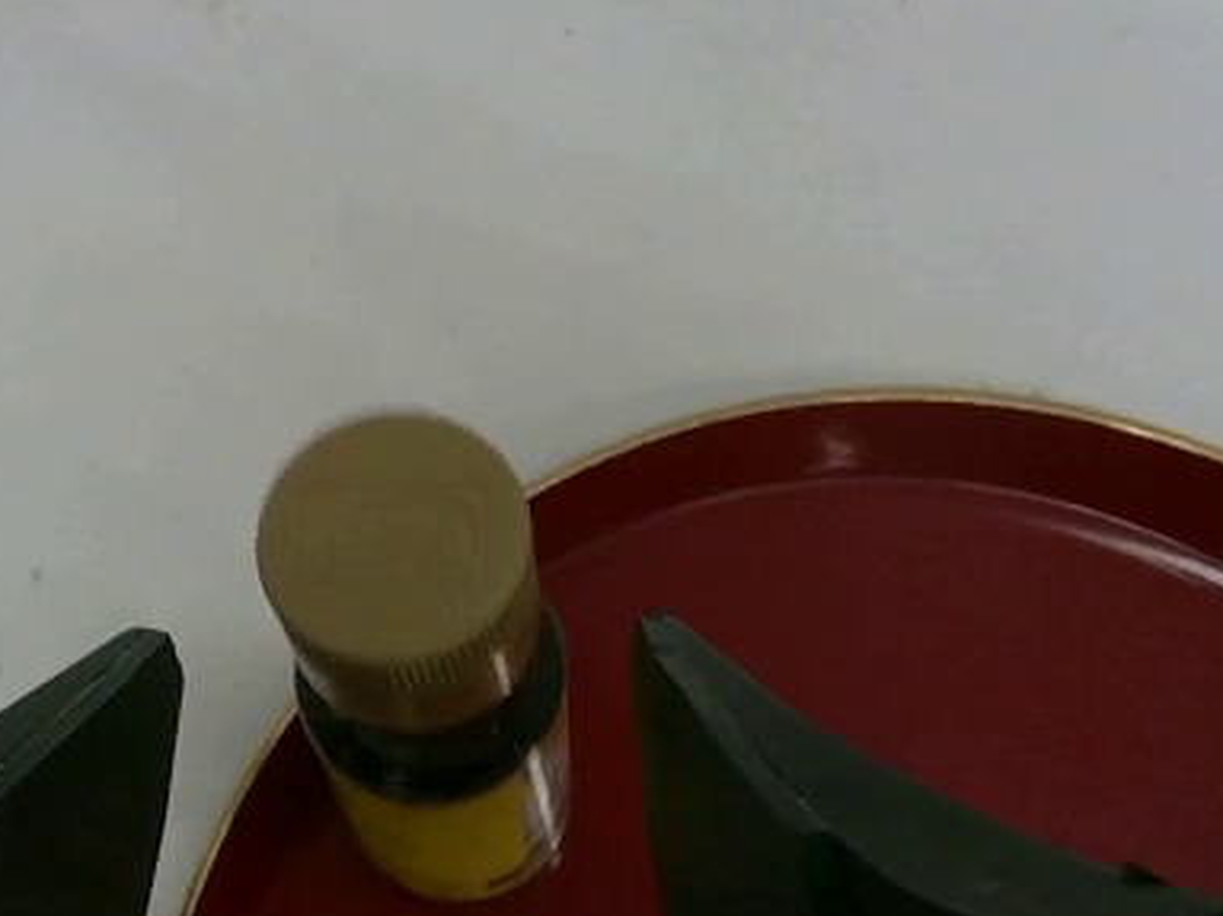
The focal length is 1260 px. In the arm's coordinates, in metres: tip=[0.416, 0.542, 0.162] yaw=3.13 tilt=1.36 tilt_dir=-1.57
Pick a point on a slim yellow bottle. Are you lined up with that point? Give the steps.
Slim yellow bottle: at (413, 671)
Spot straight below the gripper: (400, 652)
Error right in the picture ≈ 0.003 m
Error up in the picture ≈ -0.011 m
Picture right, in the arm's axes = (cos(yaw), sin(yaw)) = (cos(3.13), sin(3.13)) = (-1.000, 0.012)
Picture up, in the arm's axes = (-sin(yaw), cos(yaw)) = (-0.012, -1.000)
Move = error right × picture right + error up × picture up = 0.003 × (-1.000, 0.012) + (-0.011) × (-0.012, -1.000) = (-0.003, 0.011) m
Goal = tip + move = (0.416, 0.542) + (-0.003, 0.011) = (0.413, 0.553) m
Distance to move = √((-0.003)² + 0.011²) = 0.011 m
Lined up (within 0.02 m)? 0.011 < 0.02, so yes
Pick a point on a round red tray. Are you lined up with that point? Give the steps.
Round red tray: at (1013, 671)
Spot straight below the gripper: (400, 652)
Error right in the picture ≈ 0.120 m
Error up in the picture ≈ 0.036 m
Picture right, in the arm's axes = (cos(yaw), sin(yaw)) = (cos(3.13), sin(3.13)) = (-1.000, 0.012)
Picture up, in the arm's axes = (-sin(yaw), cos(yaw)) = (-0.012, -1.000)
Move = error right × picture right + error up × picture up = 0.120 × (-1.000, 0.012) + 0.036 × (-0.012, -1.000) = (-0.120, -0.035) m
Goal = tip + move = (0.416, 0.542) + (-0.120, -0.035) = (0.296, 0.507) m
Distance to move = √((-0.120)² + (-0.035)²) = 0.125 m
Lined up (within 0.02 m)? 0.125 ≥ 0.02, so no
